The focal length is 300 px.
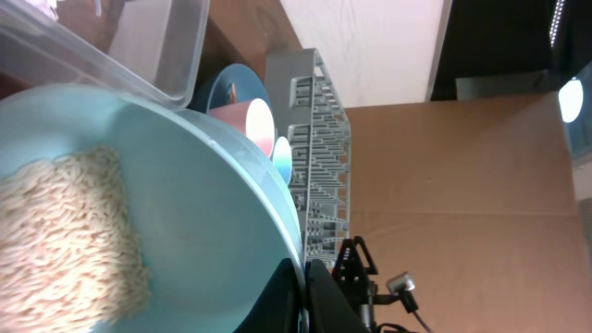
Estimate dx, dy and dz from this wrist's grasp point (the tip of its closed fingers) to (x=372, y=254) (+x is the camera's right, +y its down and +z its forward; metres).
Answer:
(0.274, 0.291, 1.016)

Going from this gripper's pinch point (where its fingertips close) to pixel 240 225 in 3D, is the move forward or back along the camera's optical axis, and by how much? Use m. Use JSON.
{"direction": "forward", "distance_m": 0.029}

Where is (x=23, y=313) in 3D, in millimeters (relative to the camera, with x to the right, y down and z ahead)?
(-101, 54, 110)

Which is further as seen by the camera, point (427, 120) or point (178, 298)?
point (427, 120)

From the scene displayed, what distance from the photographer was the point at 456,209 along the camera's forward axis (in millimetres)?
1071

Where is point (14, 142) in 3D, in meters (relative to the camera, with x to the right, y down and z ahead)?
(-0.095, -0.008, 0.100)

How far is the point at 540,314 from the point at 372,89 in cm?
89.7

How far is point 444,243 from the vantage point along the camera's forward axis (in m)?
1.060

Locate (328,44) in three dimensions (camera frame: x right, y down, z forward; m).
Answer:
(0.082, -0.331, 0.812)

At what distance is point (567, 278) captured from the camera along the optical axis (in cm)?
93.4

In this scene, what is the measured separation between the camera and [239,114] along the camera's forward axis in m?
0.337

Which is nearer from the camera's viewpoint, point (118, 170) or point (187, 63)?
point (118, 170)

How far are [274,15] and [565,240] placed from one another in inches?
44.11

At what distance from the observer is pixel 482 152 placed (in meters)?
1.085

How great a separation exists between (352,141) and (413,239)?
0.437 m

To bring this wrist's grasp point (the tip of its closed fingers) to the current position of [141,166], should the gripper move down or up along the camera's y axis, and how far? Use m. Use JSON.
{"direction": "up", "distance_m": 0.034}

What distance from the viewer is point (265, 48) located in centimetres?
59.5

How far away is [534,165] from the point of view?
1032mm

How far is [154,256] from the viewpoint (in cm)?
14.4

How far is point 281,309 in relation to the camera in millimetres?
64

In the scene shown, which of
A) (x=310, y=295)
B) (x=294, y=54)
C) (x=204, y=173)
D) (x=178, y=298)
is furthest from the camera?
(x=294, y=54)

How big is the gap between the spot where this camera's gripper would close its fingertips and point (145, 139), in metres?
0.076

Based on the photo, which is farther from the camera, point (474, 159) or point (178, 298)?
point (474, 159)

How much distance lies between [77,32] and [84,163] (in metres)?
0.184

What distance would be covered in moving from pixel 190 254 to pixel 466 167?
1159 mm

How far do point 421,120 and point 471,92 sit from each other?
0.209 metres

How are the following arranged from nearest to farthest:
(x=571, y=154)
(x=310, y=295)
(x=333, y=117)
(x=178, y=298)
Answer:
(x=310, y=295) → (x=178, y=298) → (x=333, y=117) → (x=571, y=154)
